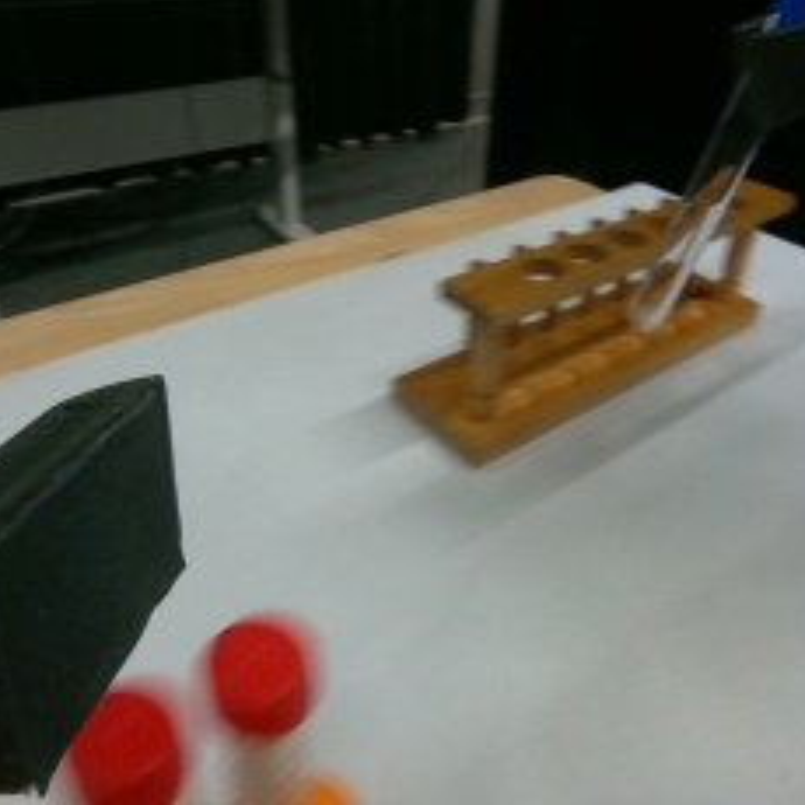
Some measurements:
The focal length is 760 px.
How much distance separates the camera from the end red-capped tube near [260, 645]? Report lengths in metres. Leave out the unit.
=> 0.138
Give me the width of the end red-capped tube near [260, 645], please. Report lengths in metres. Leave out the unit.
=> 0.018
